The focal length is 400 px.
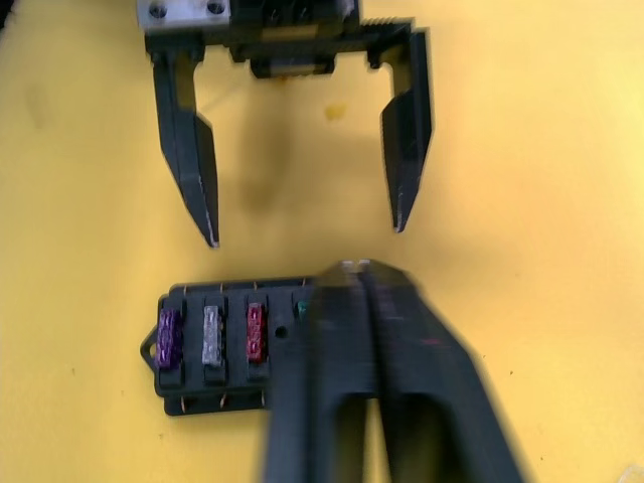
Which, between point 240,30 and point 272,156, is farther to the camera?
point 272,156

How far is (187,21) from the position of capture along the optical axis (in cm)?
13.1

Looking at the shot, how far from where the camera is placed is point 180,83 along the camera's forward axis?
0.472 ft

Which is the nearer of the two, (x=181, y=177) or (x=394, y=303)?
(x=394, y=303)

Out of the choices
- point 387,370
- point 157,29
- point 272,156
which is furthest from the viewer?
point 272,156

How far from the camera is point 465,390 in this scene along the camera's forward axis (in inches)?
2.37

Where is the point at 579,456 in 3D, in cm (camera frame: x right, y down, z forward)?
(10.5, 8.8, 15.7)

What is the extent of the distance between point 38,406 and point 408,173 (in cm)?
16.8

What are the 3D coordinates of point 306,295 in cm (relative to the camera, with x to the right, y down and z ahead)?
(-0.5, 2.0, 14.6)

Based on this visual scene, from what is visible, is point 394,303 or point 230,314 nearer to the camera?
point 394,303

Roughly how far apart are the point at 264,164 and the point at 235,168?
0.014 metres

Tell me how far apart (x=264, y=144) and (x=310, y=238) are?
0.055 meters

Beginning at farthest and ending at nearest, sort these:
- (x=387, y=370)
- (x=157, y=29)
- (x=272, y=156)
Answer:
(x=272, y=156) > (x=157, y=29) > (x=387, y=370)

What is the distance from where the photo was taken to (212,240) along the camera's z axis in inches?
5.99

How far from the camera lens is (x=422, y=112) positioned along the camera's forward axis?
14.7cm

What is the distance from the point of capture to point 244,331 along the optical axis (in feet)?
0.461

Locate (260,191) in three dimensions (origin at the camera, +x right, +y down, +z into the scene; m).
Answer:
(-0.029, -0.023, 0.186)

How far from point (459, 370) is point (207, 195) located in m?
0.114

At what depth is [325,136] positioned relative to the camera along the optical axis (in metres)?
0.199

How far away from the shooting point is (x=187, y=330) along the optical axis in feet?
0.457

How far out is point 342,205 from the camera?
18.7cm

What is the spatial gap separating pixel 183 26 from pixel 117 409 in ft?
0.471

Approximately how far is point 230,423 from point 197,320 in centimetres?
4.6
